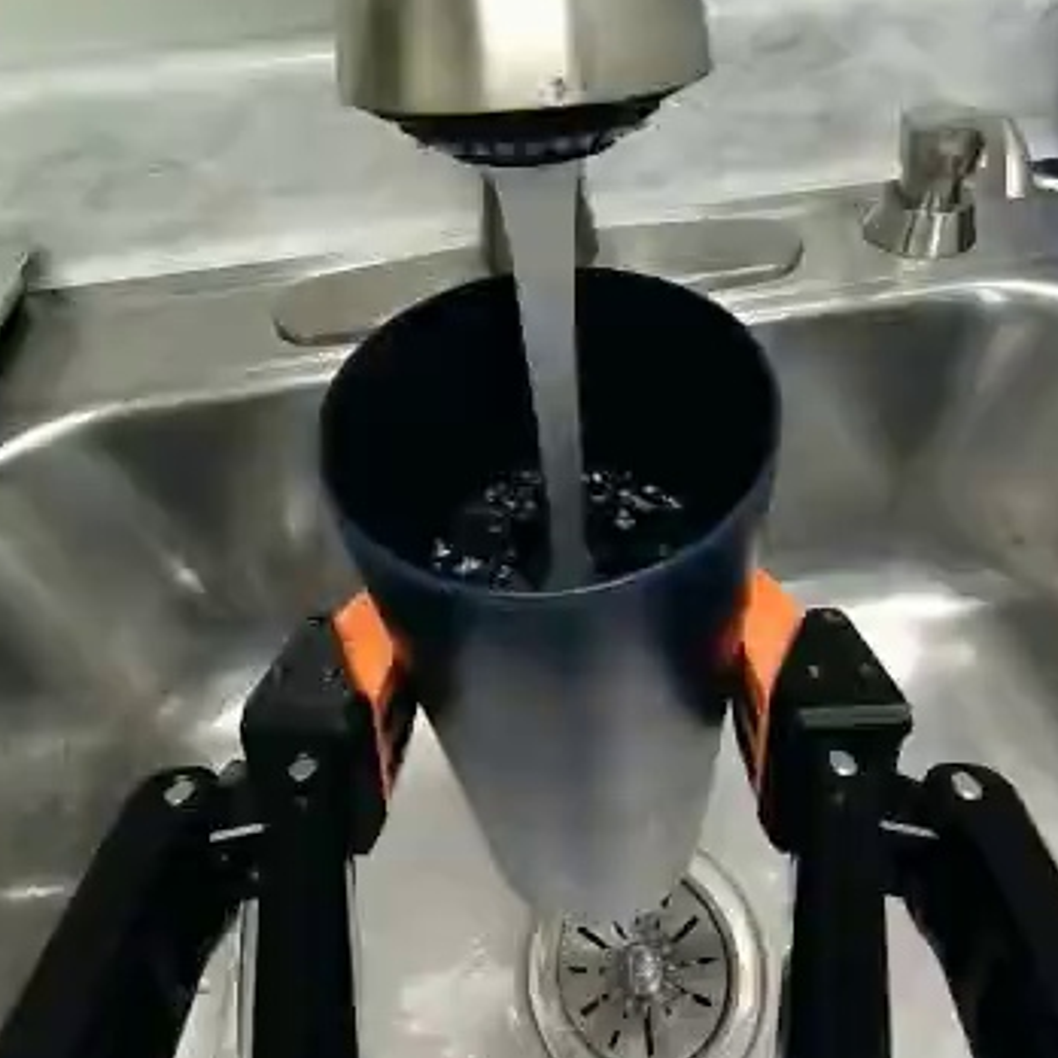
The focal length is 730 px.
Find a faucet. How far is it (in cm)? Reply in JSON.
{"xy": [925, 211], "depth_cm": 35.1}
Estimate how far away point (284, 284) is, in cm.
37.2
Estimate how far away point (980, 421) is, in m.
0.37
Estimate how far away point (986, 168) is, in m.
0.29
